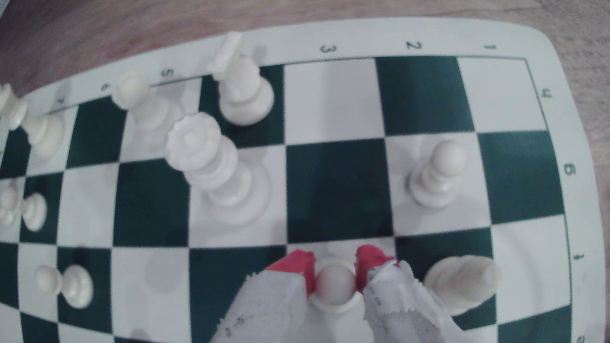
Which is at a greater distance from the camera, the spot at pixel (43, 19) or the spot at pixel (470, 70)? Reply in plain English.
In terms of distance to the camera, between the spot at pixel (43, 19) and the spot at pixel (470, 70) the larger belongs to the spot at pixel (43, 19).
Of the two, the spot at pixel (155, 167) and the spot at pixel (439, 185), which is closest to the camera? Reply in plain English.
Depth-wise, of the spot at pixel (155, 167) and the spot at pixel (439, 185), the nearer is the spot at pixel (439, 185).
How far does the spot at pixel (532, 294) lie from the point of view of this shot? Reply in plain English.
From where the picture was taken, the spot at pixel (532, 294) is about 4.8 inches away.
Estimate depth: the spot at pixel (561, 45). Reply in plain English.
Along the camera's viewing axis, the spot at pixel (561, 45) is 6.1 inches out.
